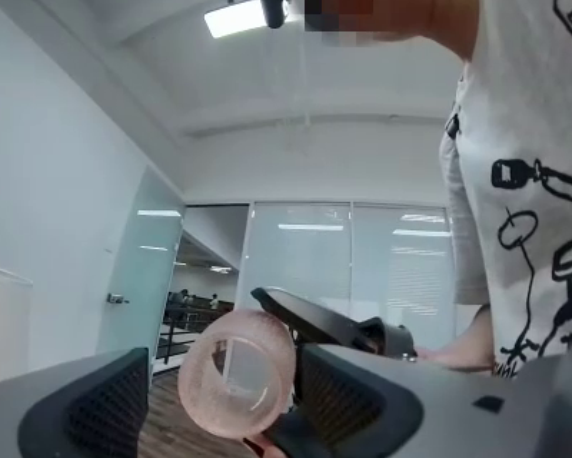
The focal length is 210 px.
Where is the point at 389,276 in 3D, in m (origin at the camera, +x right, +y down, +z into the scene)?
(1.037, 0.452, 2.124)

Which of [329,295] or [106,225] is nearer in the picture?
[106,225]

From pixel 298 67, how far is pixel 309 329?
260.6 cm

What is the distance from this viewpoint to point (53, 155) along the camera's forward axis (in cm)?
89.7

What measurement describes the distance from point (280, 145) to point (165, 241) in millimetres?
1899

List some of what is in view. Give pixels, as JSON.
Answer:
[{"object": "cup", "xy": [238, 372]}]

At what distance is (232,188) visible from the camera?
2.612 m

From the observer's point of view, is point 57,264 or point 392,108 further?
point 392,108

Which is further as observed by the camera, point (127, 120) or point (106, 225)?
point (127, 120)

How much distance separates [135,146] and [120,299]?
1506mm

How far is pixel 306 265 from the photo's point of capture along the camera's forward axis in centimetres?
221.0

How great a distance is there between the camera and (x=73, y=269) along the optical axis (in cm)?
106.5

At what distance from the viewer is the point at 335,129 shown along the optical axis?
2806 mm

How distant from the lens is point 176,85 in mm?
2135

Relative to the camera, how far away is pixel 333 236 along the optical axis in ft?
7.566

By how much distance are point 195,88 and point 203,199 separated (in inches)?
55.40

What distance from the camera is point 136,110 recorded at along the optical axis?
73.70 inches

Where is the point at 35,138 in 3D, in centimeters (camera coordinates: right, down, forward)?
(-154.2, -66.0, 74.2)
